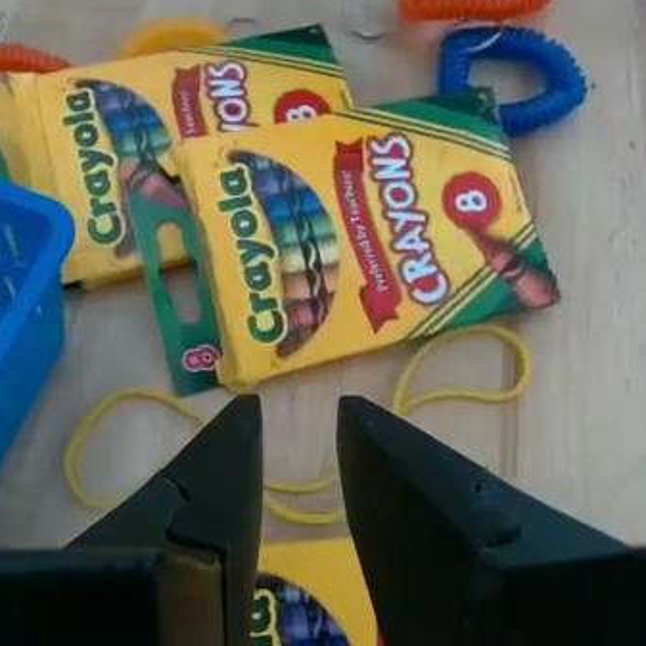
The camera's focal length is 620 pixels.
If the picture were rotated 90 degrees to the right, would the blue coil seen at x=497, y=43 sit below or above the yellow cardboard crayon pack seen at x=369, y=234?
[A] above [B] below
[B]
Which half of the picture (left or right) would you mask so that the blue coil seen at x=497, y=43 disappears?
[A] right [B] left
[A]
